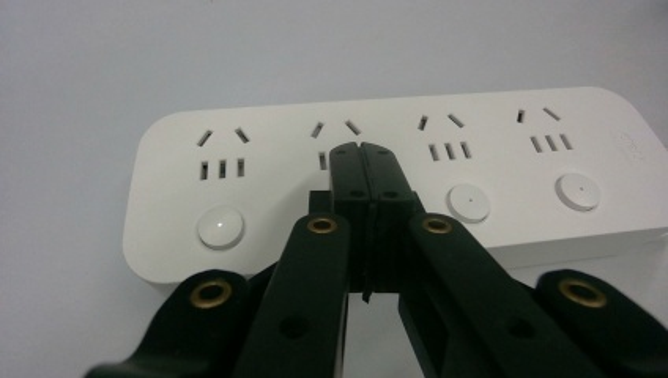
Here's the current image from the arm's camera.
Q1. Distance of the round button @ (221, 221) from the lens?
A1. It's about 11.1cm away.

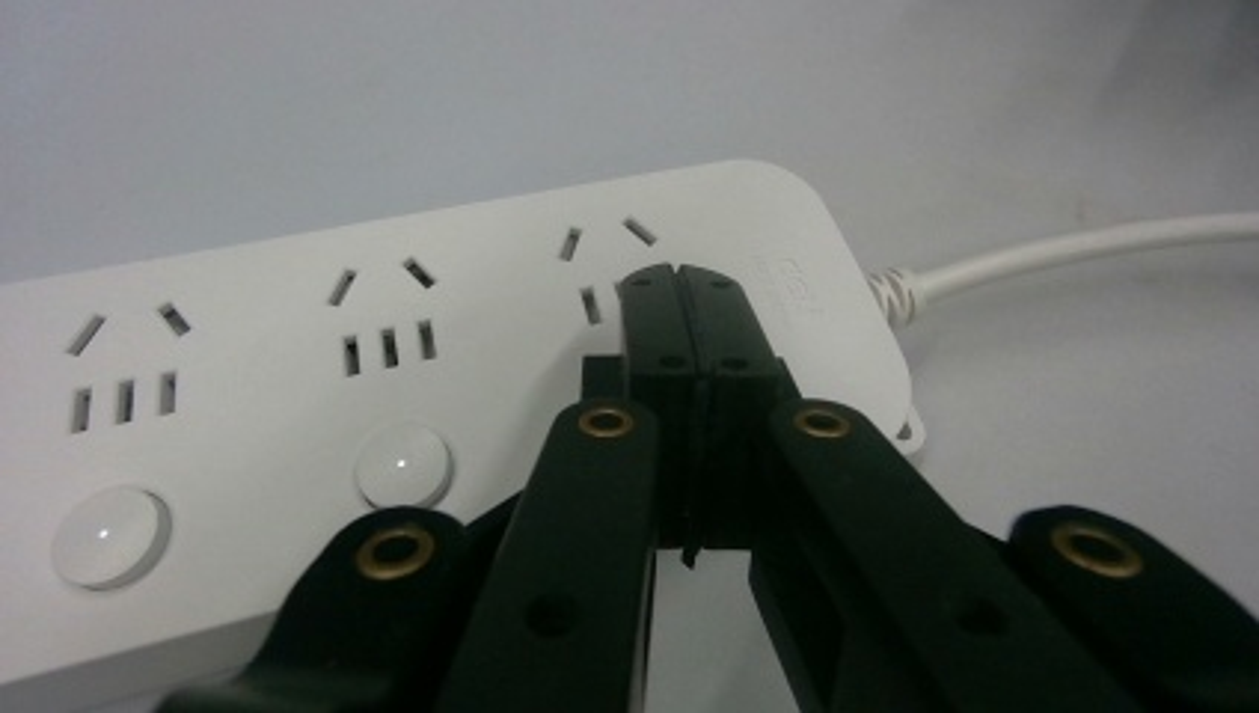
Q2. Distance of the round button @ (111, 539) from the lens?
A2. It's about 9.3cm away.

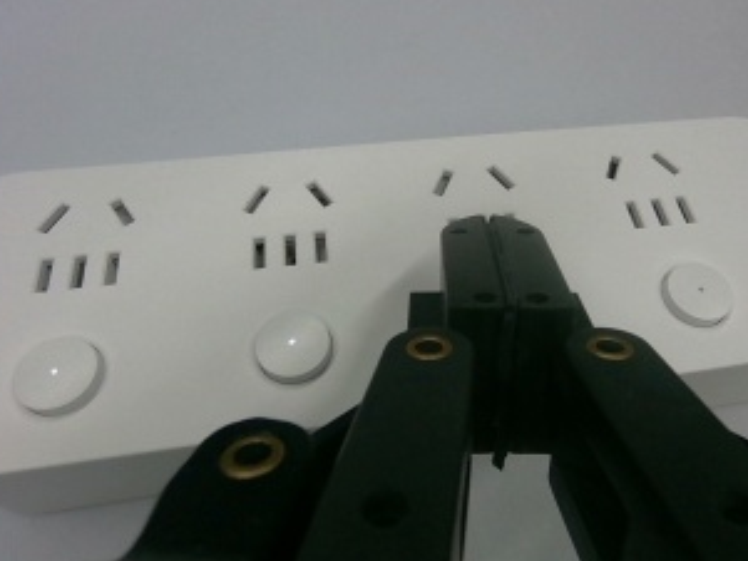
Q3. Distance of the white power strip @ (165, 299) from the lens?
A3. It's about 10.8cm away.

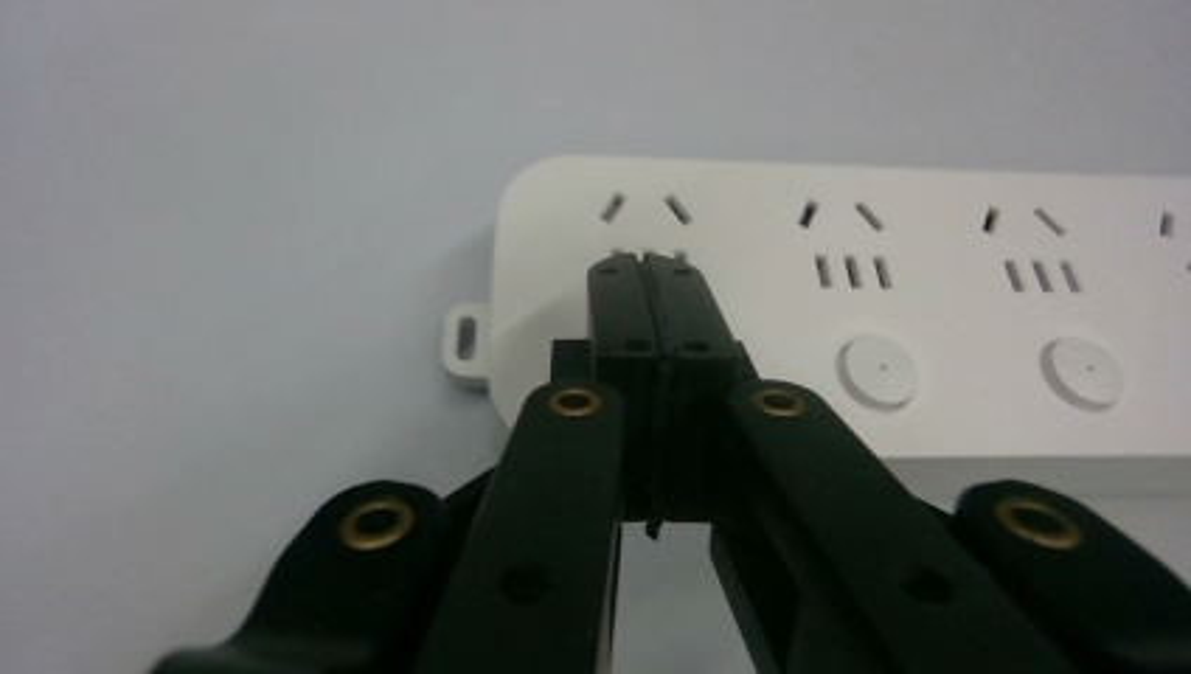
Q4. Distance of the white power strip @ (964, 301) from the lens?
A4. It's about 12.6cm away.

